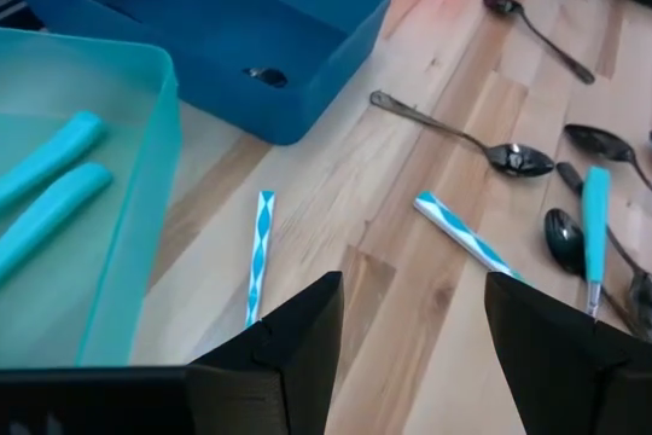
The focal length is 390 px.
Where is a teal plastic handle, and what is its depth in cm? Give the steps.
Location: (81, 183)
Endpoints: (28, 208), (51, 233)
Size in pixels = sqrt((51 - 28)^2 + (233 - 208)^2) = 34 px
Physical size ≈ 2.0 cm
Depth = focal length * physical size / size in pixels = 390 * 2.0 / 34 = 22.9 cm
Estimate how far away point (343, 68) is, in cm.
32.0
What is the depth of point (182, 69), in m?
0.28
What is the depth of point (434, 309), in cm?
26.8
